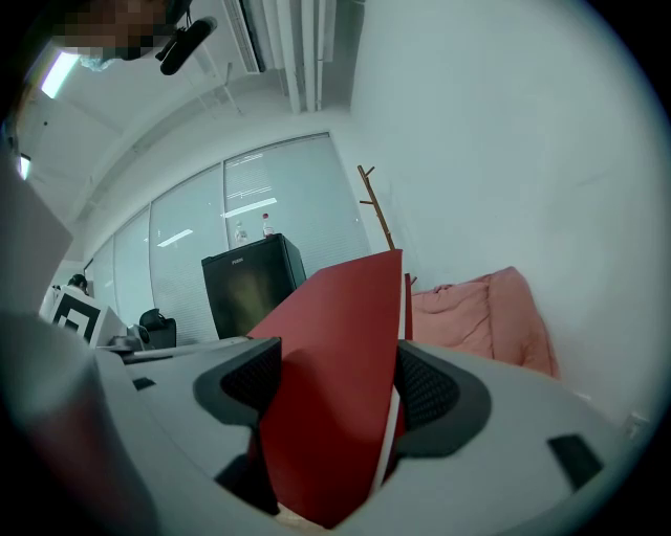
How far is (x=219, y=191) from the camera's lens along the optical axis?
117.8 centimetres

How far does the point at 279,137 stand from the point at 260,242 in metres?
1.312

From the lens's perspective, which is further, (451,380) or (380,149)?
(380,149)

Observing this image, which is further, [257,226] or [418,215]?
[257,226]

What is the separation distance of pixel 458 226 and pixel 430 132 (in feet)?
1.574

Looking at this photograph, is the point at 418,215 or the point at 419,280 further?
the point at 419,280

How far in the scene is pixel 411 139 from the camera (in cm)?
70.6

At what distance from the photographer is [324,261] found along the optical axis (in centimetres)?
118.5

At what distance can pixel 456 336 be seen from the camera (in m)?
0.460

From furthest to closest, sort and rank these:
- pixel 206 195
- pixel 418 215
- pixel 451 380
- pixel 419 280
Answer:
1. pixel 206 195
2. pixel 419 280
3. pixel 418 215
4. pixel 451 380

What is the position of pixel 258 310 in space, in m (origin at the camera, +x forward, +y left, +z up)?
(0.585, 0.313, -0.186)

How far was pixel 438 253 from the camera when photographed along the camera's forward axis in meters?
0.804

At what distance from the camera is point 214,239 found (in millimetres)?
1139

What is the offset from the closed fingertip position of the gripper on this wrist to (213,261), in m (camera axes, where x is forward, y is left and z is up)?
(0.487, 0.533, 0.067)

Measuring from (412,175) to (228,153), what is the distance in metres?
1.678

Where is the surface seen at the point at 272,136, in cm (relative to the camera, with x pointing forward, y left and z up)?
(123.3, 62.6, 125.1)

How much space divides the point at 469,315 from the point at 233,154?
81.82 inches

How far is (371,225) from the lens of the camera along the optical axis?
3.884ft

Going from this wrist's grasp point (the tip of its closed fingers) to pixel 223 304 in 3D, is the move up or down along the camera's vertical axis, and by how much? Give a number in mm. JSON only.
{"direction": "down", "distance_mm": 116}

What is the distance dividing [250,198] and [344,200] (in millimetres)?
800

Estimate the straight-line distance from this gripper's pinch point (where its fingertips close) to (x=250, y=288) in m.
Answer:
0.594

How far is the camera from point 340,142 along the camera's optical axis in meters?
1.256

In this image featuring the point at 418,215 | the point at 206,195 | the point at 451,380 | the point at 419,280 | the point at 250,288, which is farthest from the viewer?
the point at 206,195

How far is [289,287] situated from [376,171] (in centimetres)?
117.4

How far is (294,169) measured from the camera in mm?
1234

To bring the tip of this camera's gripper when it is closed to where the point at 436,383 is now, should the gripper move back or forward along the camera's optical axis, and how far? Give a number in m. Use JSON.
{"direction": "back", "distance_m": 0.057}

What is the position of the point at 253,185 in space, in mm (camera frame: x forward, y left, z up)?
(1201, 722, 685)
